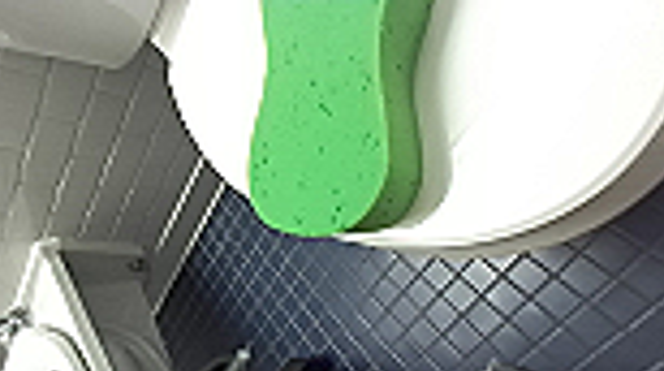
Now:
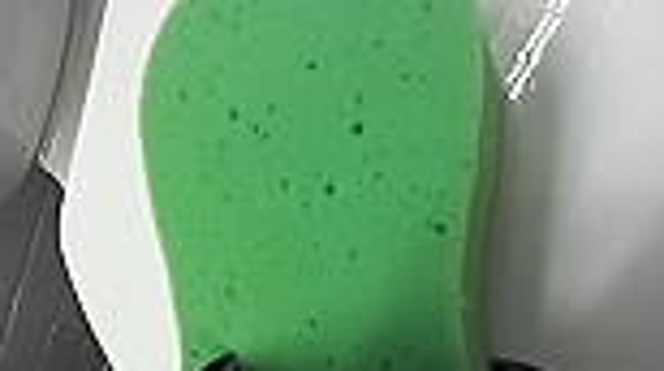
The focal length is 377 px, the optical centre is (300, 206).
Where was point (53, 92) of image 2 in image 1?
out of view
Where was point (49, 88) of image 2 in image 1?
out of view
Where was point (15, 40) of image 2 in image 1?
out of view
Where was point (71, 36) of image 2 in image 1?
out of view
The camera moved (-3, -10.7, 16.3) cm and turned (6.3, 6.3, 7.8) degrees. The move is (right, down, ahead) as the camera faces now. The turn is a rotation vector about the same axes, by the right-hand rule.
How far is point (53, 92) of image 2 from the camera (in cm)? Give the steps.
Match in image 1: out of view, so can't triangulate
Depth ≈ 29.1 cm
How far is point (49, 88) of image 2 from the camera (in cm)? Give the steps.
Match in image 1: out of view, so can't triangulate
Depth ≈ 28.7 cm
